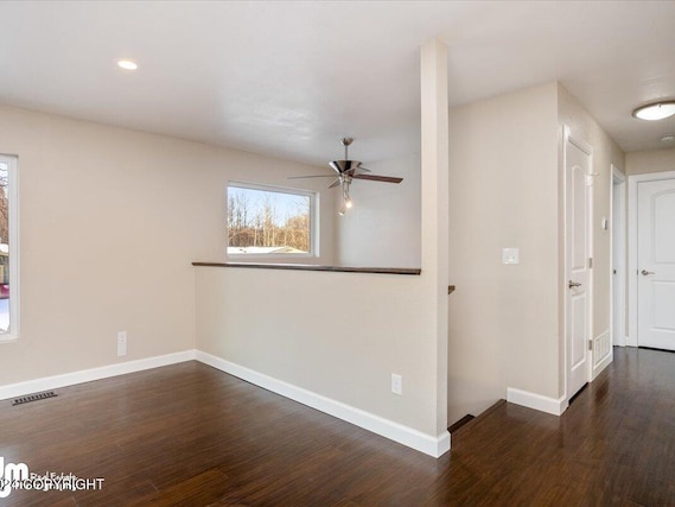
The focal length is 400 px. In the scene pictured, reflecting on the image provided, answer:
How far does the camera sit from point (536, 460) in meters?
2.17

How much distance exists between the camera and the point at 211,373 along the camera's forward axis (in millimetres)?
3890

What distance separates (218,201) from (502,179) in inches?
123

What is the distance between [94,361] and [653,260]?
6.10m

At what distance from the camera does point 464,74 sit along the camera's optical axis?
2675 mm

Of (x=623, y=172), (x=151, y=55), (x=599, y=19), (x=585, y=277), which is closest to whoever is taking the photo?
(x=599, y=19)

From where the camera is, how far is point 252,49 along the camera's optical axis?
7.87ft

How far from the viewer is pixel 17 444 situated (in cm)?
252

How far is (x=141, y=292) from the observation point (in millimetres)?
4040

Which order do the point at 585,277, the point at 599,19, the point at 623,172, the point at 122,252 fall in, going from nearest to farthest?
the point at 599,19, the point at 585,277, the point at 122,252, the point at 623,172

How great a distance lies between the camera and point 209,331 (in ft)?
13.9

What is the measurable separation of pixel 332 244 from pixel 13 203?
3.71 metres

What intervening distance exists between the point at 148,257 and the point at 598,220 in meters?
4.37

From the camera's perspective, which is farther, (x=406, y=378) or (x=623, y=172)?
(x=623, y=172)

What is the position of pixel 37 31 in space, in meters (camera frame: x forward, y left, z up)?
(2.23, 1.64, 1.21)

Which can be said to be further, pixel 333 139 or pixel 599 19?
pixel 333 139

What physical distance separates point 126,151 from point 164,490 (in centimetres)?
316

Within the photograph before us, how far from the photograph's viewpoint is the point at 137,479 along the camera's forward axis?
2126 mm

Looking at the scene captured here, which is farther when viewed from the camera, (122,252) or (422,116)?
(122,252)

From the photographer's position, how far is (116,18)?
2.11 metres

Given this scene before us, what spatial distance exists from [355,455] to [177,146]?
140 inches

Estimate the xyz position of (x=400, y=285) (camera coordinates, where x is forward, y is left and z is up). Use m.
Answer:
(2.42, -0.39, -0.20)

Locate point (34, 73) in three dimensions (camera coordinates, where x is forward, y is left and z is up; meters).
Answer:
(2.73, 2.02, 1.21)
